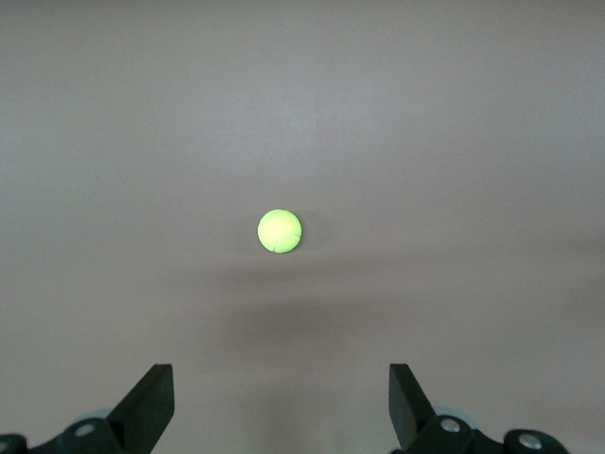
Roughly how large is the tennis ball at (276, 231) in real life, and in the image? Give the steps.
Real size: about 6.7 cm
Opposite edges: (257, 231), (302, 231)
Apparent size = 302 - 257 = 45 px
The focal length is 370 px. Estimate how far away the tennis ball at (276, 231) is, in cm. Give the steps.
Distance from the camera = focal length * real size / apparent size = 370 * 6.7 / 45 = 55.1 cm
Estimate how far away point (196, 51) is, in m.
0.560
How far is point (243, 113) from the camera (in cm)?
57.2
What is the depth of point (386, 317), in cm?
61.4
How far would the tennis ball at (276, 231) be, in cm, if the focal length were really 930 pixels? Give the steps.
Distance from the camera = focal length * real size / apparent size = 930 * 6.7 / 45 = 138.5 cm
